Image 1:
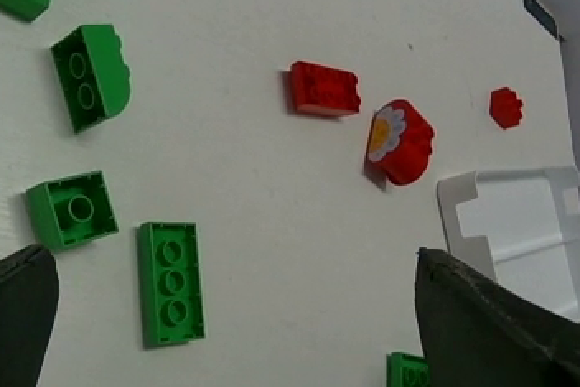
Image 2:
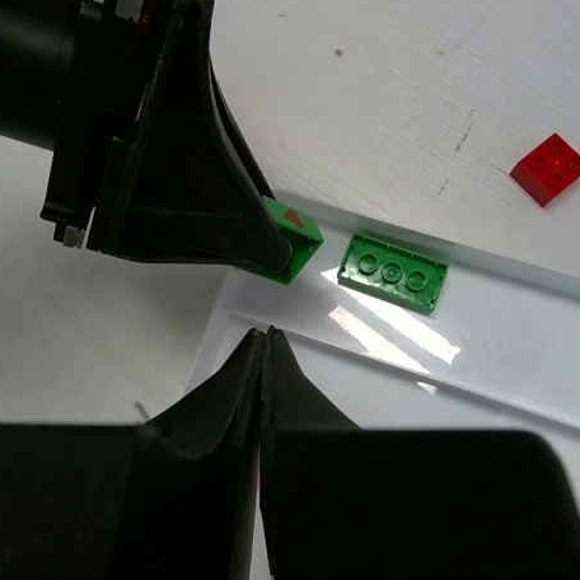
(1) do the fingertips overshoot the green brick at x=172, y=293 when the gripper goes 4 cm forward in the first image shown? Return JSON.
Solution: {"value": false}
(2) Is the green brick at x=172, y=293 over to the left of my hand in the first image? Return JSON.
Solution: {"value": true}
